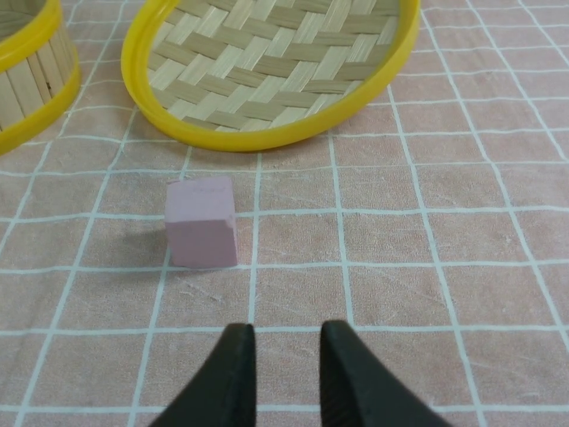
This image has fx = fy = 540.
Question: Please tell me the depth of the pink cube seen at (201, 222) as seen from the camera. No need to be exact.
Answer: 26 cm

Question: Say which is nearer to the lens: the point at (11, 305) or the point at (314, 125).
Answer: The point at (11, 305)

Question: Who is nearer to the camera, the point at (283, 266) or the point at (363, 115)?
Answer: The point at (283, 266)

